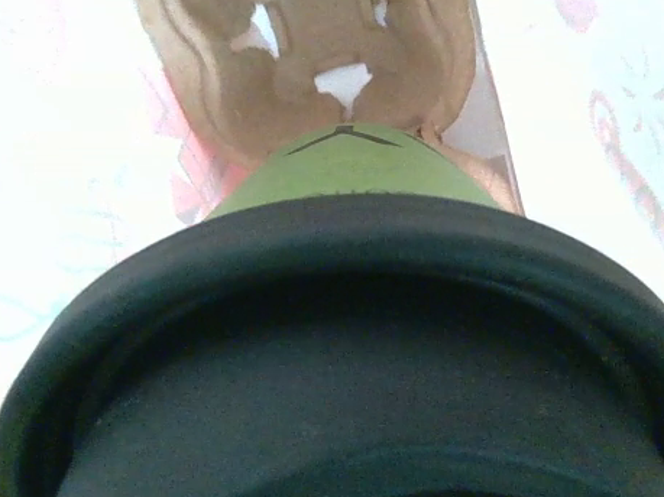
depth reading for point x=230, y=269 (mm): 67
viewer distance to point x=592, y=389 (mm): 70
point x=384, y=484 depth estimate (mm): 54
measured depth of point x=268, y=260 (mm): 66
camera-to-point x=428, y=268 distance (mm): 66
